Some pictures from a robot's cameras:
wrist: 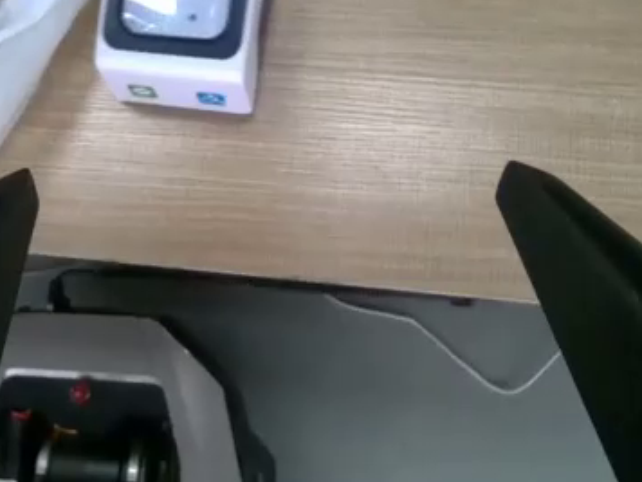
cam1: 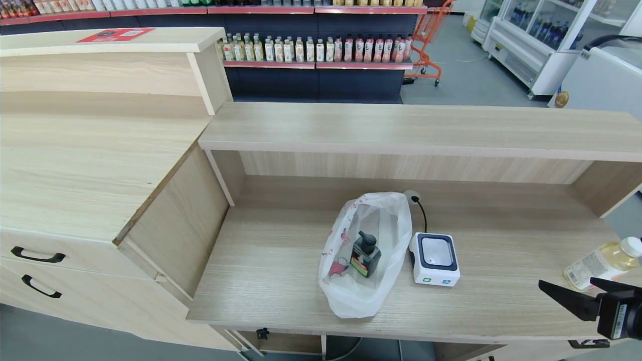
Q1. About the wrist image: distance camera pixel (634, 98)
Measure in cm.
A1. 38.8

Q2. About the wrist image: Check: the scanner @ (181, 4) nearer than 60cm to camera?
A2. Yes.

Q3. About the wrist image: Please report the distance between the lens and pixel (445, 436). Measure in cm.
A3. 108.3

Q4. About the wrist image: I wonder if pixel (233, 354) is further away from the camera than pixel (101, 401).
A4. Yes.

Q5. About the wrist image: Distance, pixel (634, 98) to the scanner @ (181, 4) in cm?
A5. 27.6

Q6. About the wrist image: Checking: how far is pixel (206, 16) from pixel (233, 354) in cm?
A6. 82.9

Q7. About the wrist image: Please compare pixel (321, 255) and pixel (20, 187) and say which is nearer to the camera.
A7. pixel (20, 187)

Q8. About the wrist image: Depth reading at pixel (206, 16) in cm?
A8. 32.4

